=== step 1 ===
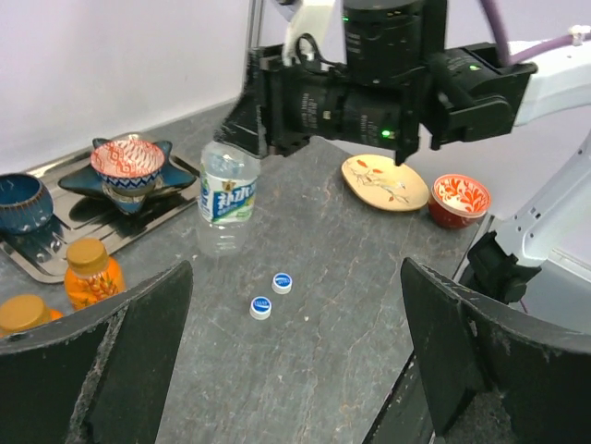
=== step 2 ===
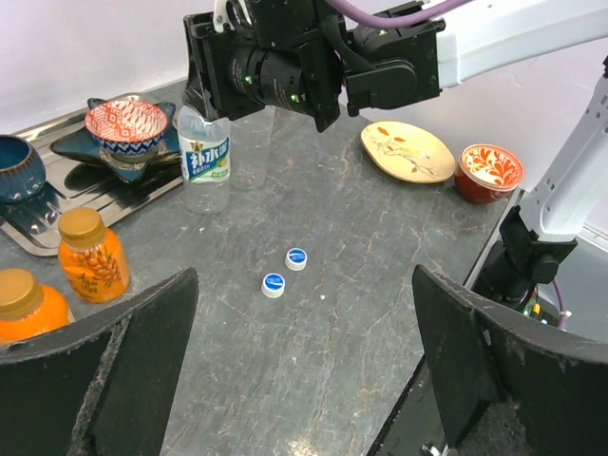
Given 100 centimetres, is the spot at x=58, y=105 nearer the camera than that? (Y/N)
Y
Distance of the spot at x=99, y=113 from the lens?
That's 59.1 centimetres.
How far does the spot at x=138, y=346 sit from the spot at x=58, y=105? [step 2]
Straight line: 73.6 centimetres.
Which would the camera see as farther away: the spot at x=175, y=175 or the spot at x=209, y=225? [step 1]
Looks like the spot at x=175, y=175.
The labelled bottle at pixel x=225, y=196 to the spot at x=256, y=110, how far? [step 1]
Around 13.0 centimetres, point to point.
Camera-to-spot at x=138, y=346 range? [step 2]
9.8 centimetres, roughly.
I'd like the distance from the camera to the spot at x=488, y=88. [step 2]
Somewhere near 72.5 centimetres.
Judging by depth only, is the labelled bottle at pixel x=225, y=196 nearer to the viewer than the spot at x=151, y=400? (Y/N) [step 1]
N
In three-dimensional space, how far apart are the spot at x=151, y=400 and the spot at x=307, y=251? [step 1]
The distance is about 53.2 centimetres.
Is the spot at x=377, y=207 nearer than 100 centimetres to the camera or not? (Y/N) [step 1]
Y
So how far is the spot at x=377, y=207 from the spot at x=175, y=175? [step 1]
It's about 40.9 centimetres.
